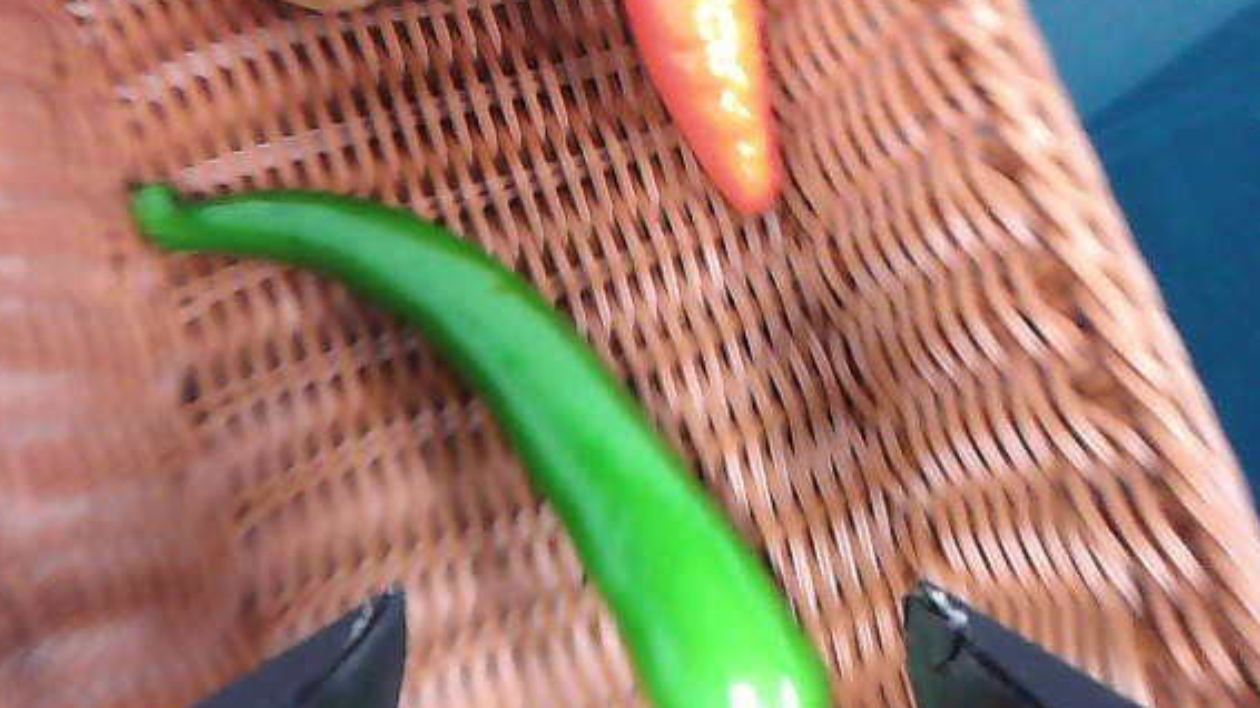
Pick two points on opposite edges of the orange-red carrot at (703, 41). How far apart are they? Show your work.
Actual size ≈ 2.4 cm
Edges: (641, 54), (759, 31)
Apparent size = √((759 - 641)² + (54 - 31)²) = 120 px
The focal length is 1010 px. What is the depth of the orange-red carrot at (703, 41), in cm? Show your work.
Depth = focal length · actual size / apparent size = 1010 · 2.4 / 120 = 20.2 cm
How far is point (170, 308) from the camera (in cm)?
21.0
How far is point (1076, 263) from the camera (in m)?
0.172
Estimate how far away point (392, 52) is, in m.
0.223
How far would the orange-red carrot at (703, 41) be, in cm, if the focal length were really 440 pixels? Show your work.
Depth = focal length · actual size / apparent size = 440 · 2.4 / 120 = 8.8 cm
